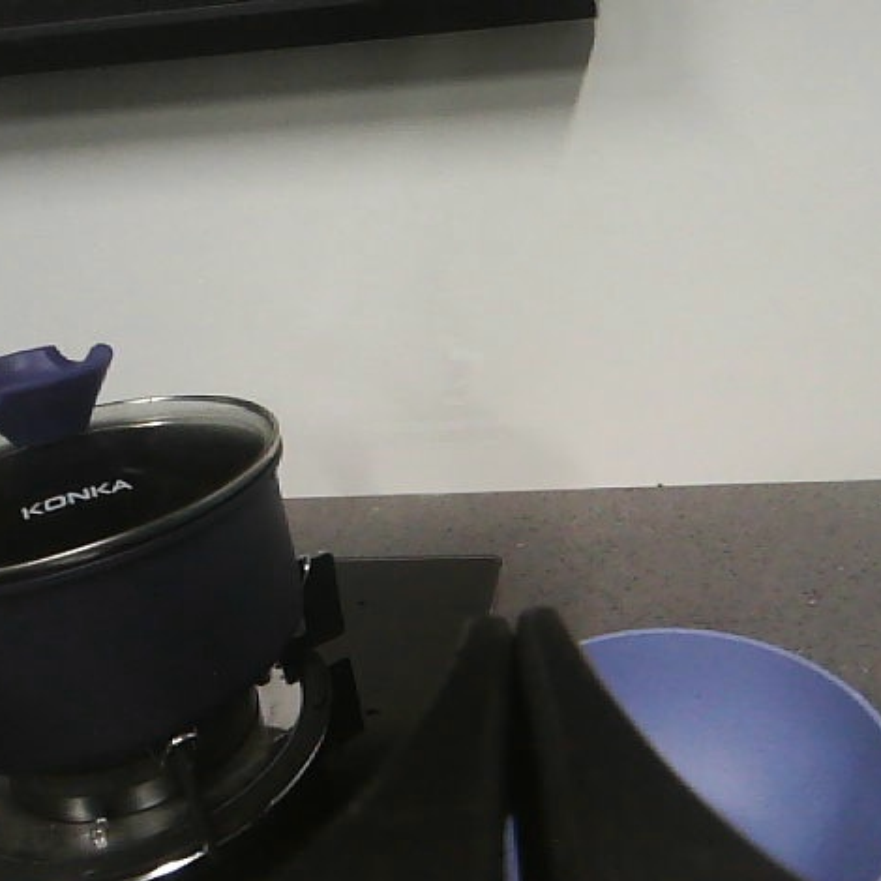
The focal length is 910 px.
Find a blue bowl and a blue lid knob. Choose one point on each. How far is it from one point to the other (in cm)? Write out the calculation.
Blue bowl: pixel (769, 739), depth ≈ 35.2 cm
Blue lid knob: pixel (32, 394), depth ≈ 35.6 cm
Offset across the image ≈ 31.2 cm
Depth offset = 35.6 - 35.2 = 0.4 cm
Straight-line distance = √(offset across the image² + depth offset²) = √(31.2² + 0.4²) = 31.2 cm
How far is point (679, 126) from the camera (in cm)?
56.3
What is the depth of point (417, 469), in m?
0.674
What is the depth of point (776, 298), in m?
0.600
